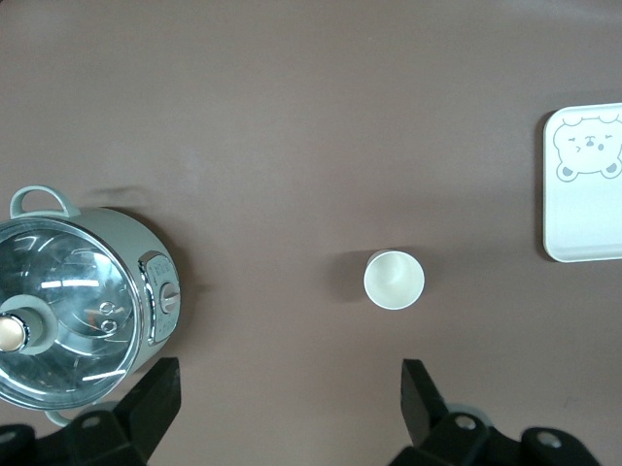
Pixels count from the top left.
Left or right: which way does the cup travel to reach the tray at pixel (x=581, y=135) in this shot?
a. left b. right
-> b. right
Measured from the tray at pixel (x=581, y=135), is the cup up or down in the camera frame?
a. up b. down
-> b. down
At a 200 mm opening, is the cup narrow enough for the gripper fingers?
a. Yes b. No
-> a. Yes
